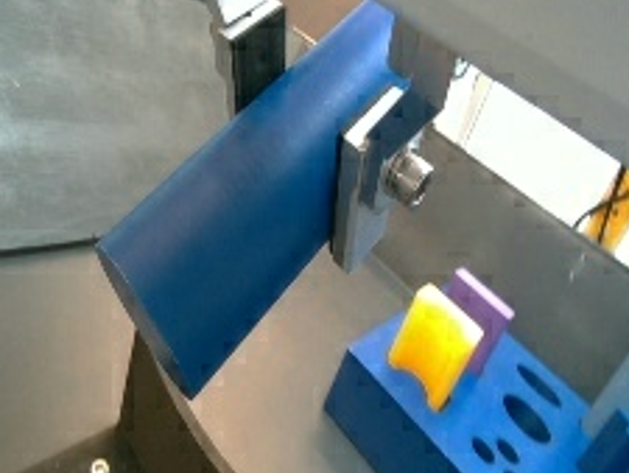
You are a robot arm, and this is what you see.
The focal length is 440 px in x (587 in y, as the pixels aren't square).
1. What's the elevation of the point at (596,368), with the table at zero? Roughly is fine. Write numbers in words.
six centimetres
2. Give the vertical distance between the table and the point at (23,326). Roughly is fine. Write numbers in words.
zero centimetres
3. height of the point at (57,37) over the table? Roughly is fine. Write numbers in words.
ten centimetres
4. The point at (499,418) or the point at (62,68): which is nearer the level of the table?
the point at (499,418)
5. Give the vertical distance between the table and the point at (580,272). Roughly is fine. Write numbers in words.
twelve centimetres
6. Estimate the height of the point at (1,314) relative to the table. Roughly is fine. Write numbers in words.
zero centimetres
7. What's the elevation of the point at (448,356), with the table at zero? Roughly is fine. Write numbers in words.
eight centimetres
